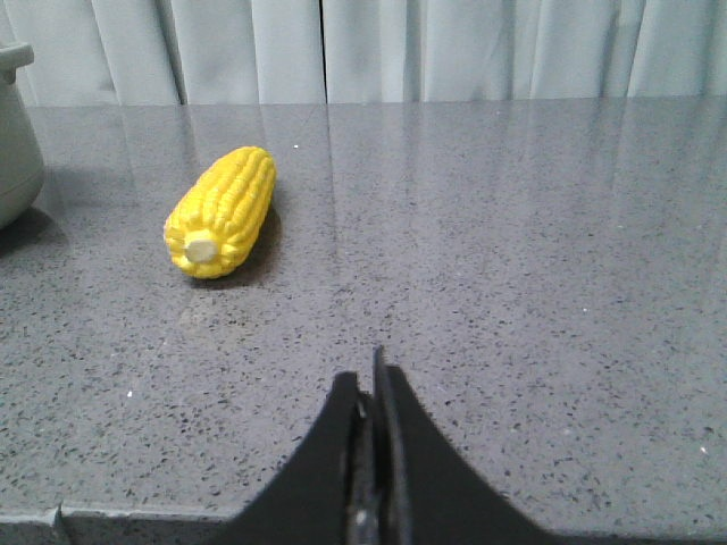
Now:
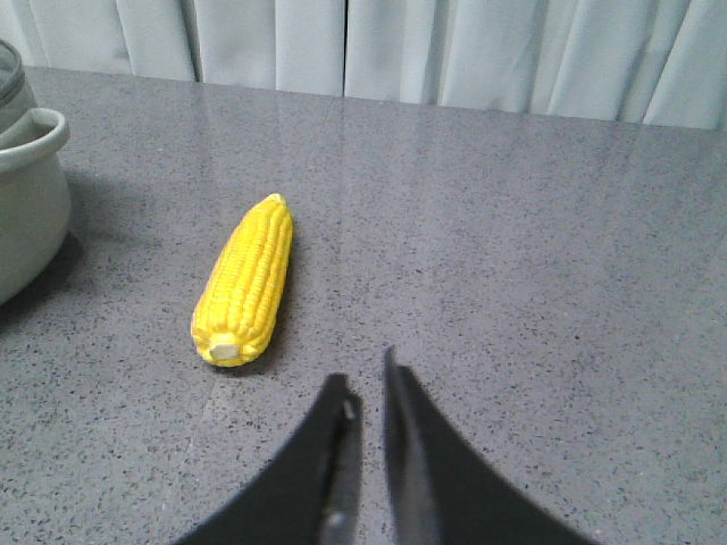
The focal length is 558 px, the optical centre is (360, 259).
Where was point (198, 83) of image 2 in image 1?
[182, 105]
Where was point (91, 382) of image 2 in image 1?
[55, 304]
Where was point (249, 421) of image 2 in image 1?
[232, 321]
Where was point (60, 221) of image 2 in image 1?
[29, 171]
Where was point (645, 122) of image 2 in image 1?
[630, 95]
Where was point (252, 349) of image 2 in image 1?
[232, 248]
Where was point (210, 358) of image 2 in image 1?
[187, 263]
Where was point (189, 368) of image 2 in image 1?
[165, 287]
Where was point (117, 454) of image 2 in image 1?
[79, 357]
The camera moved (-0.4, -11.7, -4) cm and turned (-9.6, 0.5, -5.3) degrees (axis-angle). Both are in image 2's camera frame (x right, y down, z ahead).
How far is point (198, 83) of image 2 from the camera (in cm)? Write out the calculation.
Same point in image 1: (182, 105)
Lens distortion: small
Without the rotation = (182, 105) rotated by (9.6, -0.5, 5.3) degrees = (185, -20)
Parallax in y = -20 - 83 = -103 px
Pixels from centre = -20 - 259 = -279 px
Depth = (focal length * move down - pixels from centre * move ahead) / parallax = (558 * (-11.7) - (-279) * (-4)) / (-103) = (-6528.6 - 1116) / (-103) = -7644.6 / (-103) = 74.2 cm
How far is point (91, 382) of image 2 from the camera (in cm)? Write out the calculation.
Same point in image 1: (55, 304)
Lens distortion: small
Without the rotation = (55, 304) rotated by (9.6, -0.5, 5.3) degrees = (49, 181)
Parallax in y = 181 - 382 = -201 px
Pixels from centre = 181 - 259 = -78 px
Depth = (focal length * move down - pixels from centre * move ahead) / parallax = (558 * (-11.7) - (-78) * (-4)) / (-201) = (-6528.6 - 312) / (-201) = -6840.6 / (-201) = 34.0 cm
